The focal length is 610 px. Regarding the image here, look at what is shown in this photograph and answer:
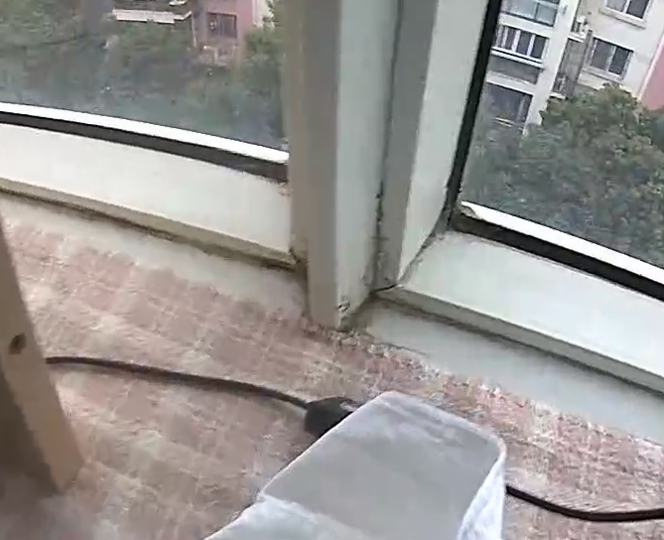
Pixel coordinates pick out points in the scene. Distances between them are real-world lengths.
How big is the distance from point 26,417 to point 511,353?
0.175 metres

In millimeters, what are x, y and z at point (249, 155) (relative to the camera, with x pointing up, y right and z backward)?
(54, -39, -281)

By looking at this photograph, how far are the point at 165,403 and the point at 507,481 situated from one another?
4.97 inches

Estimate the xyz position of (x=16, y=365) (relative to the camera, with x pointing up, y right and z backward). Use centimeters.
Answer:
(-2.3, -9.2, -15.8)

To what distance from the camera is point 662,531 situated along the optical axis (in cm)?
17.6

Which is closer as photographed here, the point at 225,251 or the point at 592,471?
the point at 592,471

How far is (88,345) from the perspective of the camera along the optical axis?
0.760 feet

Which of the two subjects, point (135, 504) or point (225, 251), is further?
point (225, 251)

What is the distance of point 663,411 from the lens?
8.20 inches

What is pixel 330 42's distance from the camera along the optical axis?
5.90 inches

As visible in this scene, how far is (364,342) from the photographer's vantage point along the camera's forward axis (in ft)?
0.758

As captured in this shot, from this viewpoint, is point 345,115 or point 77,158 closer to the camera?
point 345,115

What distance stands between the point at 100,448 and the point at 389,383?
4.31 inches

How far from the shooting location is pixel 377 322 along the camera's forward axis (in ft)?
0.778

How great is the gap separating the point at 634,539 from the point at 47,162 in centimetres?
31.6

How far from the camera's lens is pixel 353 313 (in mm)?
240

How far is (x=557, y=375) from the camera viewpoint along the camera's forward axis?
219 mm

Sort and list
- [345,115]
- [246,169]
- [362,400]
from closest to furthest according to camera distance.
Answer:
[345,115], [362,400], [246,169]

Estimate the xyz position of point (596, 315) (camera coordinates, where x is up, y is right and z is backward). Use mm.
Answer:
(-16, 105, -228)

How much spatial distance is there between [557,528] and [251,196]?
18.4 centimetres

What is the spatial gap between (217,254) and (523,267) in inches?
5.03

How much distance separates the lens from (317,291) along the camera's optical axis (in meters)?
0.223

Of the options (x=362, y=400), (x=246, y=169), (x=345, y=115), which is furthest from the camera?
(x=246, y=169)
